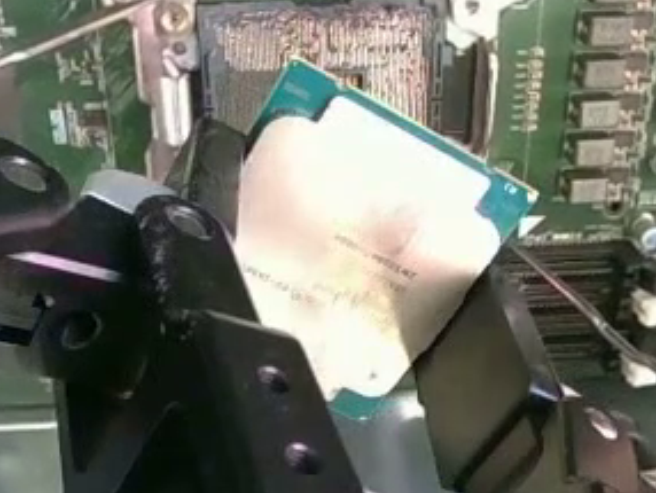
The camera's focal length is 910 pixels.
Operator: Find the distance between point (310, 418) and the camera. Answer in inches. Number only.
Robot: 3.3
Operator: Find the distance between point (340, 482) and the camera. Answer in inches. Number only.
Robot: 3.1
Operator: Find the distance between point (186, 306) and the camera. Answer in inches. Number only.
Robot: 3.7
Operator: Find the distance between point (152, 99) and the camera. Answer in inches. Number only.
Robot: 8.8
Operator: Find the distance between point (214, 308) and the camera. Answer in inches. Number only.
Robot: 3.8
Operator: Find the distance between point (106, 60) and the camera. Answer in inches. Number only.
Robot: 8.8
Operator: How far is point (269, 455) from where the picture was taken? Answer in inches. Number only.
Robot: 3.0
